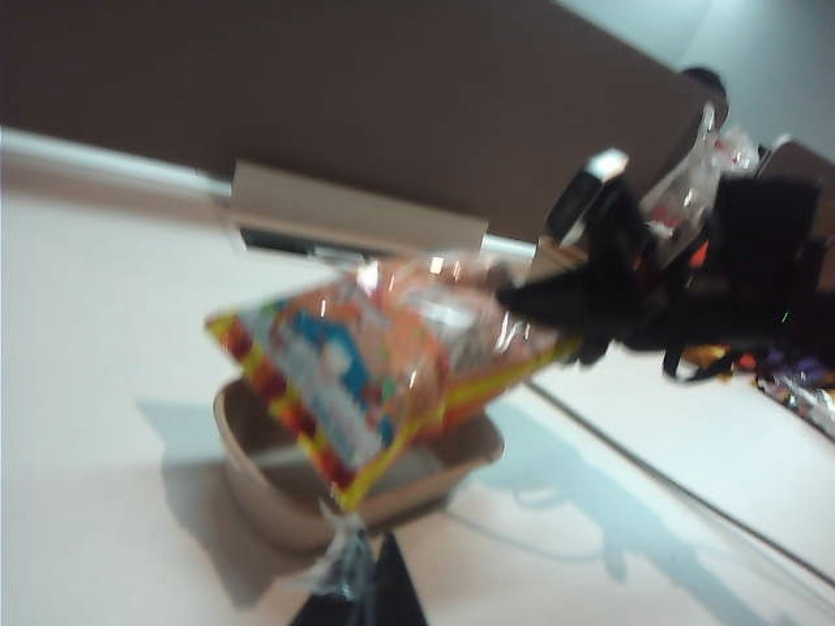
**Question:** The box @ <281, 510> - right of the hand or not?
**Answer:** No

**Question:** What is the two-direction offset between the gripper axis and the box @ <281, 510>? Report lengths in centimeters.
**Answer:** 6 to the left / 15 down

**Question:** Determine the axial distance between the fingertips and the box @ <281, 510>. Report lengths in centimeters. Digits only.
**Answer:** 14

